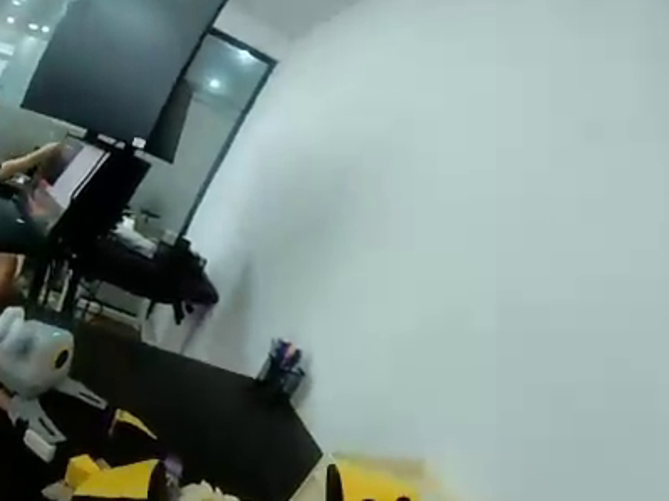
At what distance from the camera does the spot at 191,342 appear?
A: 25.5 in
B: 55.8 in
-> B
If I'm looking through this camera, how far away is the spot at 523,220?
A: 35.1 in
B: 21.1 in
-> B
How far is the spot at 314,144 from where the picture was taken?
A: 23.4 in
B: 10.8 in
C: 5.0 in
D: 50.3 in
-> D
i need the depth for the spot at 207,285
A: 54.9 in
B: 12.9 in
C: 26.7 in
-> A
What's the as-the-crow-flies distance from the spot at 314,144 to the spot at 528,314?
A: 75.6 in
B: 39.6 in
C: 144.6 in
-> B
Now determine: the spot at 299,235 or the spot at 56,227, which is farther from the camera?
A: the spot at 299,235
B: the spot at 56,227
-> A
